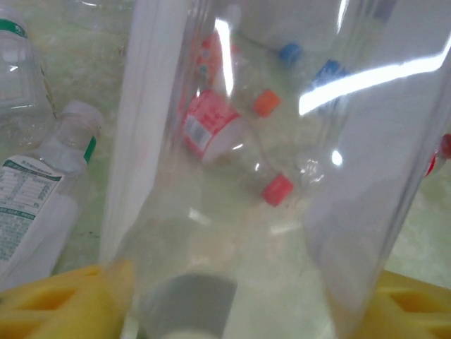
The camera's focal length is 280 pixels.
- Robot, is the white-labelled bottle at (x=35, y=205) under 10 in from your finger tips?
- yes
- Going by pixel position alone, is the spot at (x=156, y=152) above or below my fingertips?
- above
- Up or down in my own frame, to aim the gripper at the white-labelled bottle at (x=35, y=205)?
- down
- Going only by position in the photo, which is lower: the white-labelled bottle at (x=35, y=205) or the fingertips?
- the fingertips
